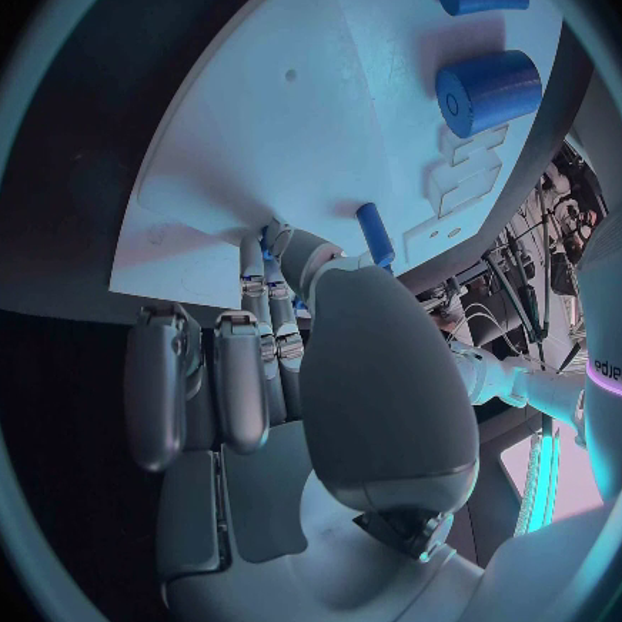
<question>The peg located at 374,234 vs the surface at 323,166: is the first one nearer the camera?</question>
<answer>no</answer>
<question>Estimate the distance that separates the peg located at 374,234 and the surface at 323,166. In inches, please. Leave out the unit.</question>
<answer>2.0</answer>
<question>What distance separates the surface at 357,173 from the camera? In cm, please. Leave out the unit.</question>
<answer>10.7</answer>
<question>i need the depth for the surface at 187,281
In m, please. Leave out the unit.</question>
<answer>0.167</answer>
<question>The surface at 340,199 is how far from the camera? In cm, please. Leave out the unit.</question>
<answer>12.3</answer>
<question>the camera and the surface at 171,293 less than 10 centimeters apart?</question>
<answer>no</answer>
